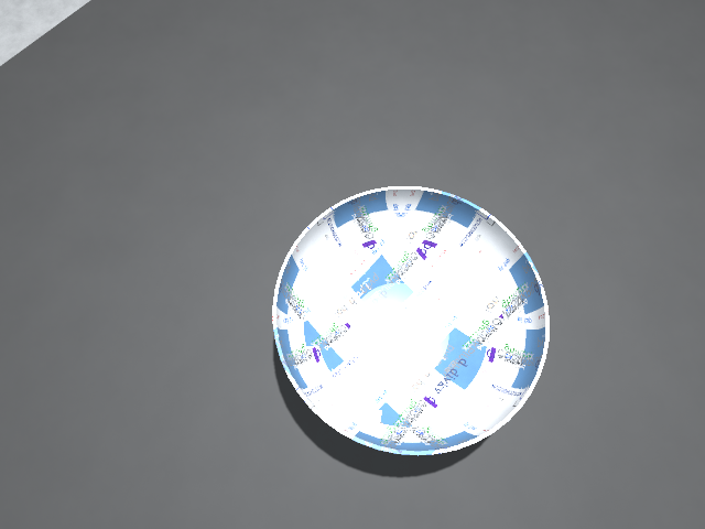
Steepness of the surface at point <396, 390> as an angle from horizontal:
36°
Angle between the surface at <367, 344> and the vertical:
90°
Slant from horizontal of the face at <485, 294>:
48°
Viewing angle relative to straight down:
21°
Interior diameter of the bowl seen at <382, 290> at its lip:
0.221 m
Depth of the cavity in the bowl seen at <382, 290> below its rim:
0.089 m
